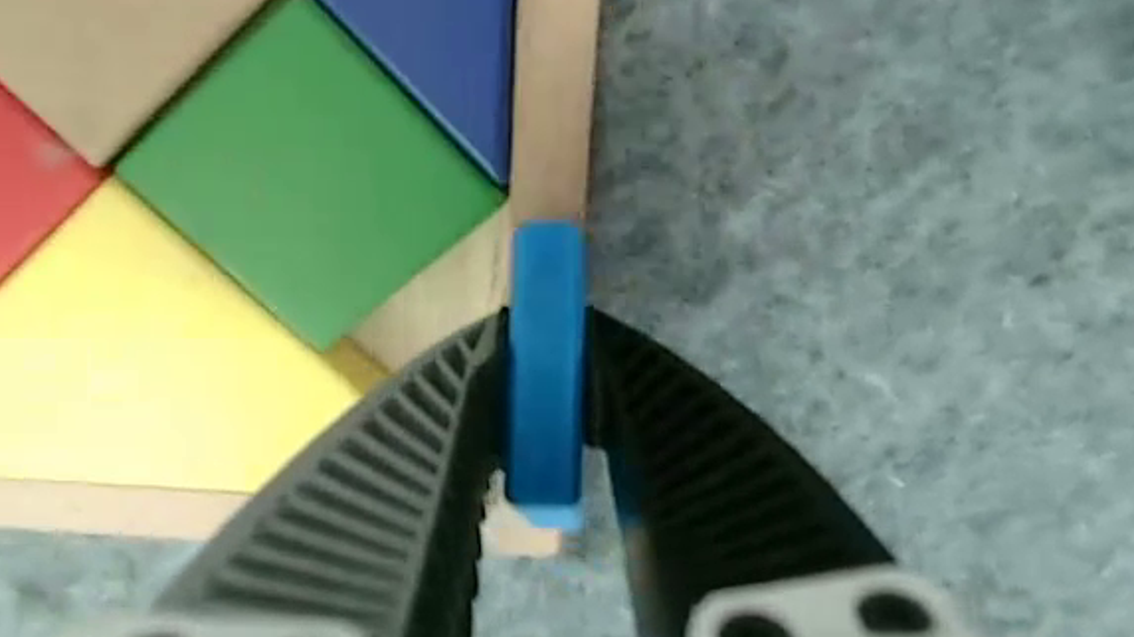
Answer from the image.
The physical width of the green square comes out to four centimetres.
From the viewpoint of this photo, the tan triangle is ten centimetres away.
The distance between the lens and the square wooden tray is eleven centimetres.
